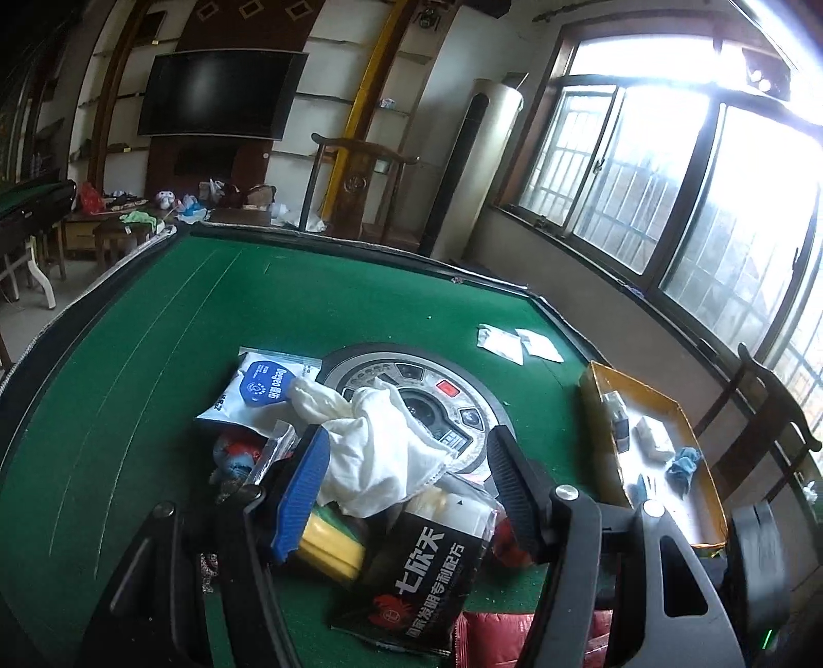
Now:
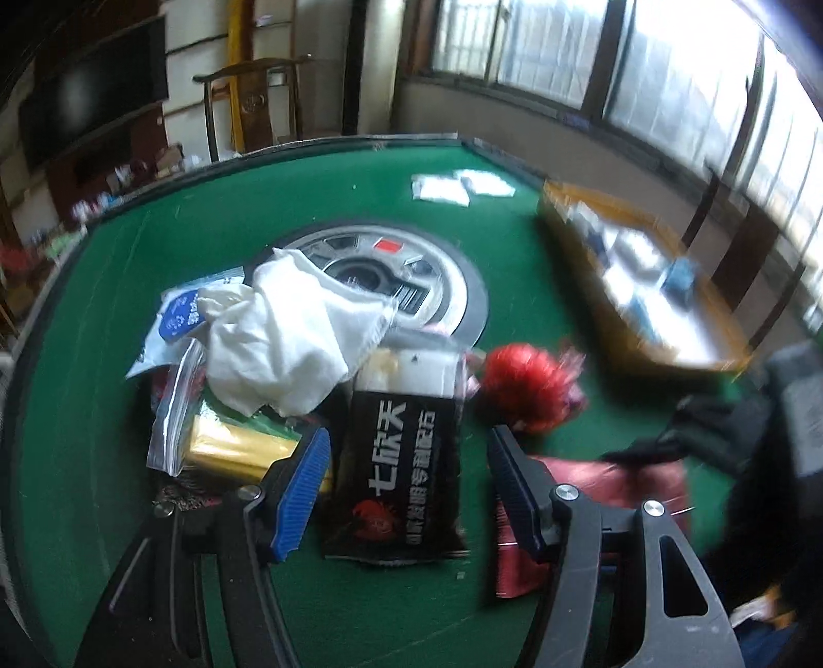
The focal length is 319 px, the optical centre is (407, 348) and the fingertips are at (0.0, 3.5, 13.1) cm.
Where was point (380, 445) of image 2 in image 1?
[415, 558]
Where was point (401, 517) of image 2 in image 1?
[413, 614]
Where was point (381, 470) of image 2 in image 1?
[409, 576]
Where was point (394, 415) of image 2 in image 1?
[432, 540]
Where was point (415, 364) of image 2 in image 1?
[459, 506]
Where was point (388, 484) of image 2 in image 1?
[411, 587]
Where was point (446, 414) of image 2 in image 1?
[472, 550]
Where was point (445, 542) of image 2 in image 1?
[436, 641]
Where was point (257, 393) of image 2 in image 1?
[336, 493]
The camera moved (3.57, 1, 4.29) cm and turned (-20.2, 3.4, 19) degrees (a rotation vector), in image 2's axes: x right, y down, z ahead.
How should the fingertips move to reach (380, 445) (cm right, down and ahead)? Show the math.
In image 1: (415, 558)
Lens distortion: too large to triangulate
Estimated depth ≈ 13.6 cm
Right of the camera ≈ -1.2 cm
Down from the camera ≈ 4.3 cm
Offset = (right, down, depth) − fingertips = (-1.2, 4.3, 13.6) − (0.0, 3.5, 13.1) = (-1.2, 0.8, 0.5) cm
Between the fingers? yes
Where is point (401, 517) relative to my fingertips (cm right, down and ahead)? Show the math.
In image 1: (413, 614)
Lens distortion: too large to triangulate
Estimated depth ≈ 12.6 cm
Right of the camera ≈ -0.3 cm
Down from the camera ≈ 7.4 cm
Offset = (right, down, depth) − fingertips = (-0.3, 7.4, 12.6) − (0.0, 3.5, 13.1) = (-0.3, 3.9, -0.5) cm
Between the fingers? no
